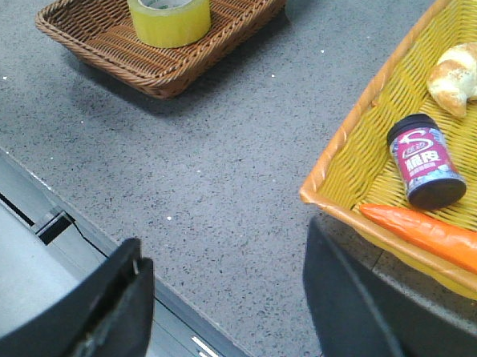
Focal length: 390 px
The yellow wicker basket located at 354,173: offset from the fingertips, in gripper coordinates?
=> Right by 12.1 cm, down by 7.2 cm and forward by 23.8 cm
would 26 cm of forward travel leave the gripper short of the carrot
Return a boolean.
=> False
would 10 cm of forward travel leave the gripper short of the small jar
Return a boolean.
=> True
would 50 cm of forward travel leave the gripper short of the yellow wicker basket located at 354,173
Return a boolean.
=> False
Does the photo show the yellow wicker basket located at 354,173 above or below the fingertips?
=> Above
